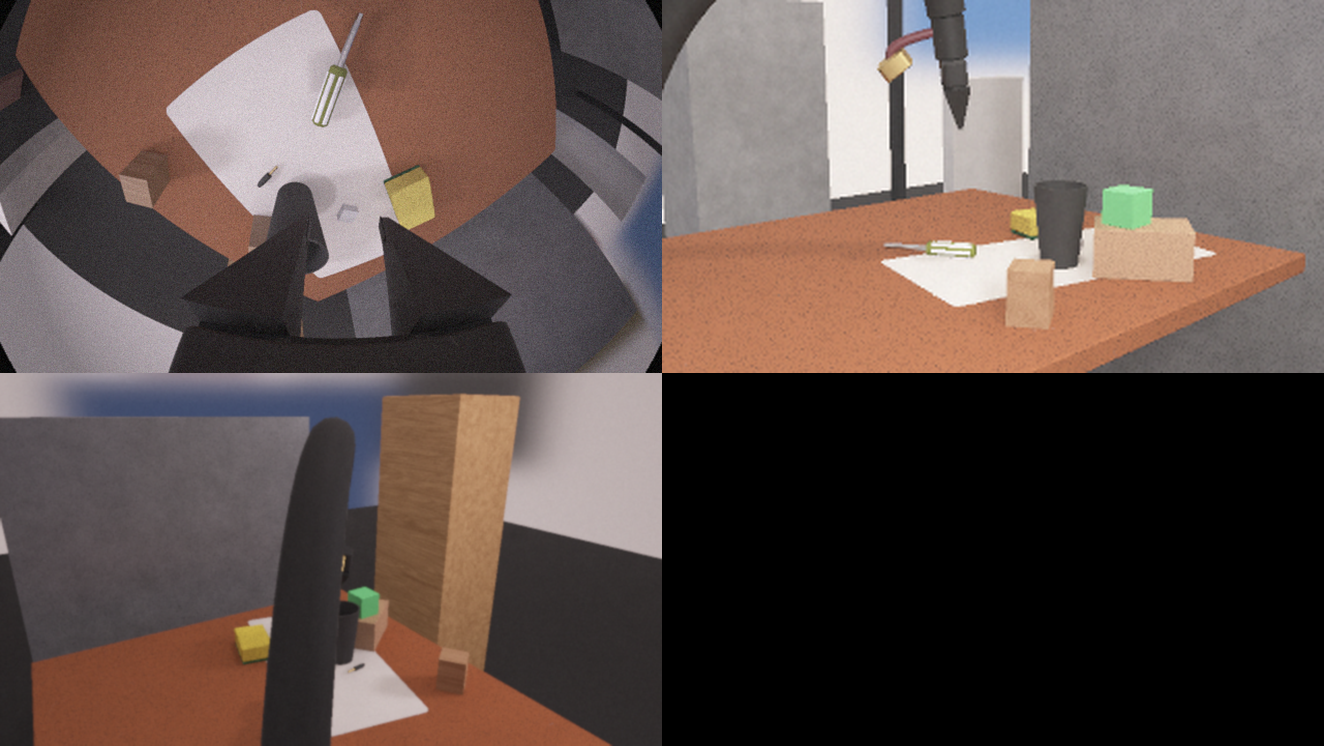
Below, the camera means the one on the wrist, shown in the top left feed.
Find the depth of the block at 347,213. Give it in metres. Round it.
0.36 m.
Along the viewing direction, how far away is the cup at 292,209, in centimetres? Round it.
27 cm.
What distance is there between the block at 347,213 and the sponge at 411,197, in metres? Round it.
0.10 m.
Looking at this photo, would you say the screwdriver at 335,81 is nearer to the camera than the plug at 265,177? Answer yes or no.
Yes.
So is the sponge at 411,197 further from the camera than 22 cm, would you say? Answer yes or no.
Yes.
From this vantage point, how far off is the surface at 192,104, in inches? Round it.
9 in.
